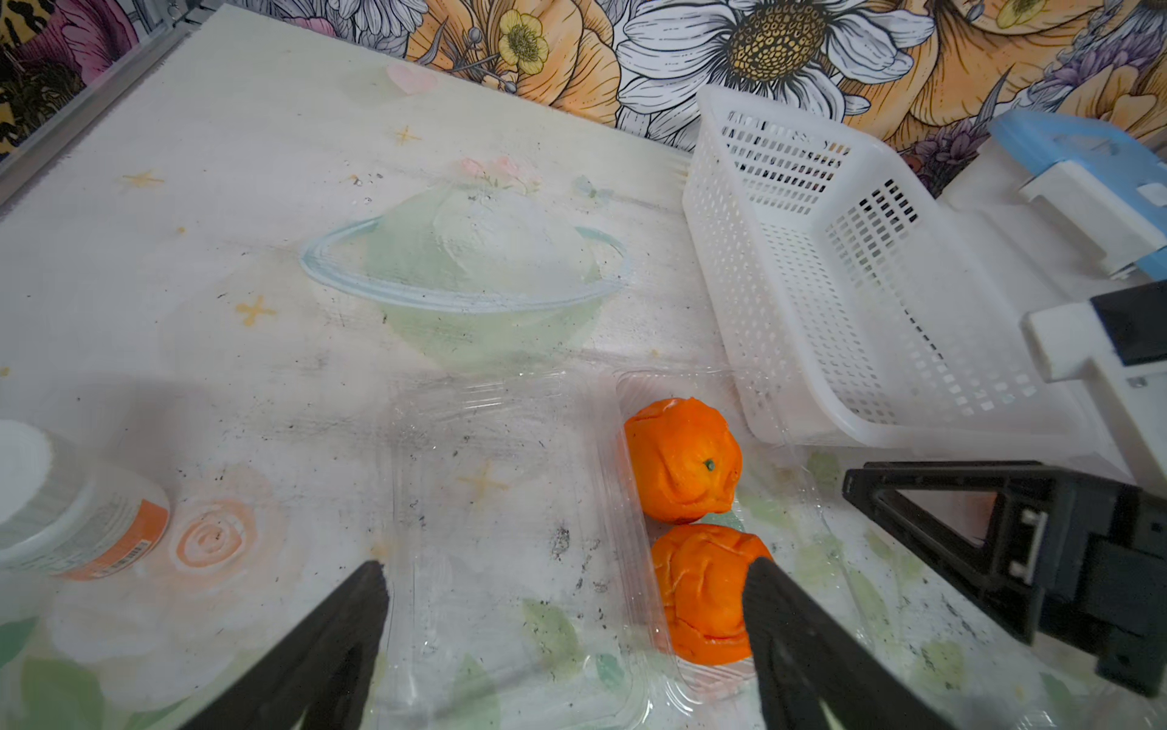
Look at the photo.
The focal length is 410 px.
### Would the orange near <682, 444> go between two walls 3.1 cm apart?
no

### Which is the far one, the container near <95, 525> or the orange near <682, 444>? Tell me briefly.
The orange is further.

